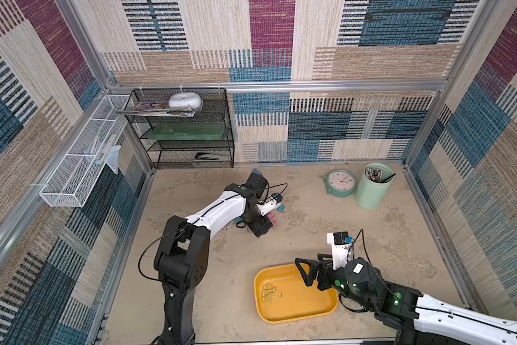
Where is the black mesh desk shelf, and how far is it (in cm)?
(189, 128), 109.3 cm
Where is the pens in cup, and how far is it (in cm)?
(376, 175), 95.1 cm
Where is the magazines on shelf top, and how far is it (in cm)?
(157, 107), 93.3 cm
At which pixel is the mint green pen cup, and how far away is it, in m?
(370, 195), 1.033 m
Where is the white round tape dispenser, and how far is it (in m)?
(181, 101), 0.910 m
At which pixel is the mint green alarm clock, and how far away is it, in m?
(338, 183), 1.125 m
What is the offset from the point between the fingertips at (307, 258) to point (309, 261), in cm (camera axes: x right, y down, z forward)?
-0.6, -1.5, -8.8
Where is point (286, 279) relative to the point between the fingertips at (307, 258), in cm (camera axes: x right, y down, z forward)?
-5.0, 10.2, 13.5
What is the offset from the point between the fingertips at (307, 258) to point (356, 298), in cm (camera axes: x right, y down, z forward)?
9.1, 5.4, -14.4
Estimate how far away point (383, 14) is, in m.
0.798
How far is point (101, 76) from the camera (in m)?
0.902
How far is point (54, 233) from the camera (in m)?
0.718
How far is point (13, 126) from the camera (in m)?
0.606
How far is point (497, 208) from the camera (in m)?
0.788
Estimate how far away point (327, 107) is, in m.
1.060
